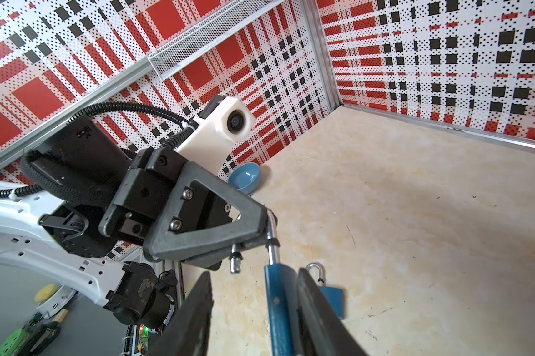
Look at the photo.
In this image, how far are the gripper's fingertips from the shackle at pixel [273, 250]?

The gap is 1.9 centimetres.

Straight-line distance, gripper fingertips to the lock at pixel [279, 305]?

Estimated at 1.7 centimetres.

